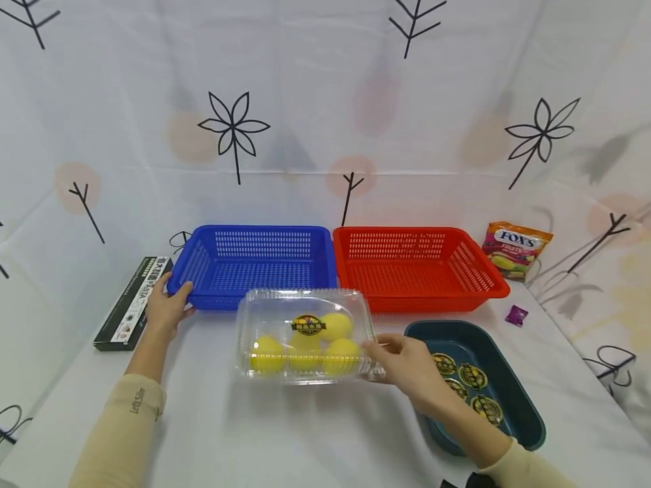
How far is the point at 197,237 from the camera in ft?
2.518

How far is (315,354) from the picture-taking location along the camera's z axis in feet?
1.709

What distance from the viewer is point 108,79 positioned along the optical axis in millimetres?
552

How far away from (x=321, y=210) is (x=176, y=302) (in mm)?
405

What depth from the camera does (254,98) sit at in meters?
0.591

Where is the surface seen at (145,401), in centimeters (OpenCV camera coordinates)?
(-23.5, 22.9, 40.0)

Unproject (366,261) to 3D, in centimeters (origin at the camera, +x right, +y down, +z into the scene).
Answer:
(10.8, 5.2, 86.2)

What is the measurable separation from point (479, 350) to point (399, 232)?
35.6cm

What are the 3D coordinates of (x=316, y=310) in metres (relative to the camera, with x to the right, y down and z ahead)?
(-0.017, 0.144, 0.617)

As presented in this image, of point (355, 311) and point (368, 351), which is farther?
point (355, 311)

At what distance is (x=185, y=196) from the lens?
743 mm

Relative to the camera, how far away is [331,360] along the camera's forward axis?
1.665ft

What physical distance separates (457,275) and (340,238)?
0.309 metres

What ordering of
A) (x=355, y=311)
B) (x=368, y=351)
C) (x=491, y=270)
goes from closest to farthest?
(x=368, y=351)
(x=355, y=311)
(x=491, y=270)

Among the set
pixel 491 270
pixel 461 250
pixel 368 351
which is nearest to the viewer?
pixel 368 351

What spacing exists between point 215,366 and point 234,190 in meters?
0.424

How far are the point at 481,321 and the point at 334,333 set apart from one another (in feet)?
1.162

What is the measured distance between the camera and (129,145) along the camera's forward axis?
2.099ft

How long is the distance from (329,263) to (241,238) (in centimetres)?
27.3

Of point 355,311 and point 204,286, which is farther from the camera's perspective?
point 204,286

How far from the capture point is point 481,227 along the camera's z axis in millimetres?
840

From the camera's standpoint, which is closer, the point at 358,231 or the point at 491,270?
the point at 491,270

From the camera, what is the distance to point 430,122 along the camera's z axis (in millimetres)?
653
